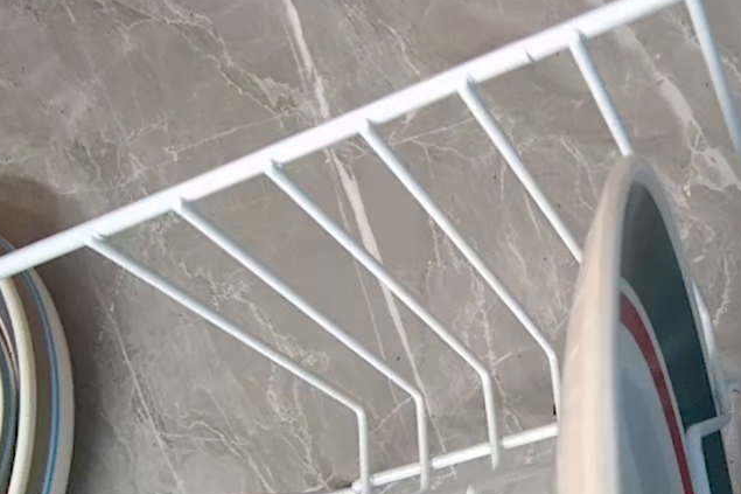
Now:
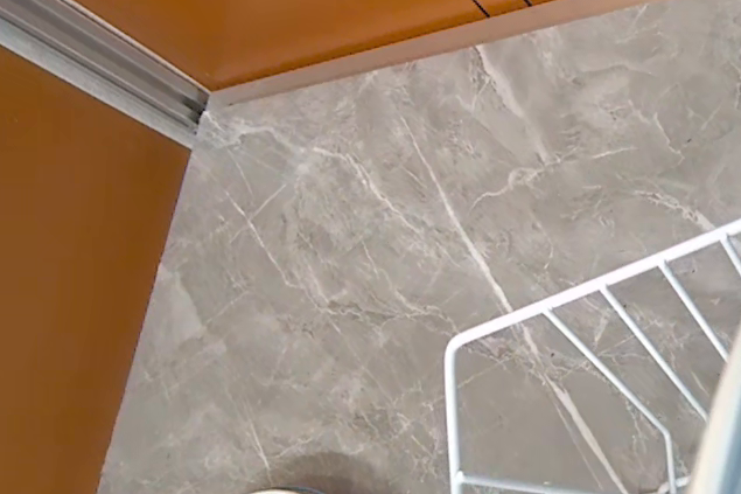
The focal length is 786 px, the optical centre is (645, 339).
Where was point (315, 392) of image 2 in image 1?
[28, 98]
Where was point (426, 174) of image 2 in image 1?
out of view
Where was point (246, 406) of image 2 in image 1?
out of view
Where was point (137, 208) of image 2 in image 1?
out of view
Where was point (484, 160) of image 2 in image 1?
out of view
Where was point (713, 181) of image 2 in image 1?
out of view
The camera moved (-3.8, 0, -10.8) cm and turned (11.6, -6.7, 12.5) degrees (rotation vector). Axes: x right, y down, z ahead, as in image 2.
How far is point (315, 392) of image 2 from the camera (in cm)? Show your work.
In image 1: (28, 98)
Lens distortion: small, but non-square pixels can throw off triangulation
Depth by eye ≈ 52.5 cm
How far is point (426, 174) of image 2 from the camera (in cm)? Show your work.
In image 1: out of view, so can't triangulate
Depth by eye ≈ 53.8 cm
